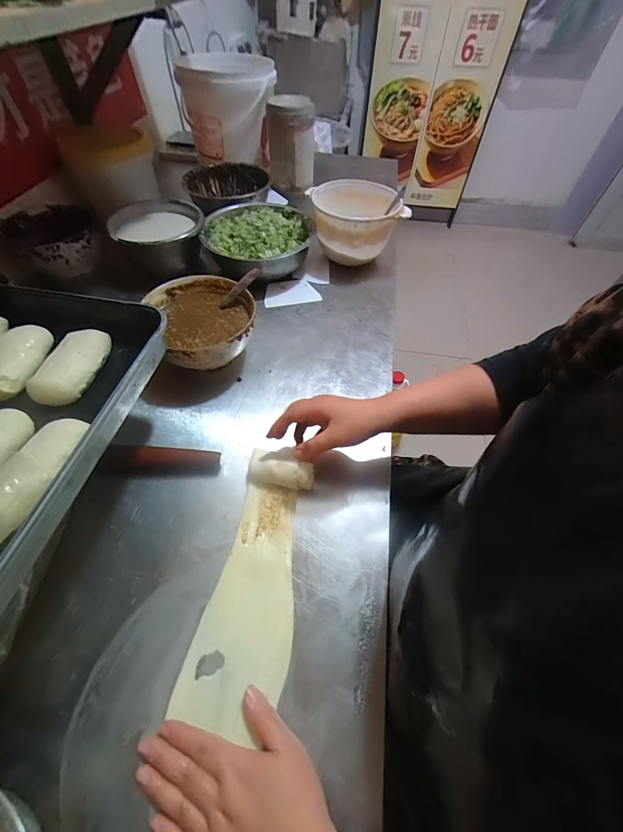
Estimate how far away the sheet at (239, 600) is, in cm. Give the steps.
Edge pixels: (305, 462), (214, 732)
Physical size ≈ 32.3 cm
Size in the image = √((305 − 214)² + (732 − 462)²) = 285 px
Focal length ≈ 310 px
Depth = focal length × physical size / size in the image = 310 × 32.3 / 285 = 35.1 cm
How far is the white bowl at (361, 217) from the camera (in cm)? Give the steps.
Edge pixels: (313, 215), (411, 215)
Physical size ≈ 21.7 cm
Size in the image = 411 − 313 = 98 px
Depth = focal length × physical size / size in the image = 310 × 21.7 / 98 = 68.6 cm
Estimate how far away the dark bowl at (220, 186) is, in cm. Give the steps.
Edge pixels: (188, 194), (268, 174)
Physical size ≈ 21.0 cm
Size in the image = √((268 − 188)² + (194 − 174)²) = 82 px
Depth = focal length × physical size / size in the image = 310 × 21.0 / 82 = 79.4 cm
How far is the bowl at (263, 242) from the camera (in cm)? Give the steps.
Edge pixels: (200, 239), (311, 239)
Physical size ≈ 24.4 cm
Size in the image = 311 − 200 = 111 px
Depth = focal length × physical size / size in the image = 310 × 24.4 / 111 = 68.1 cm
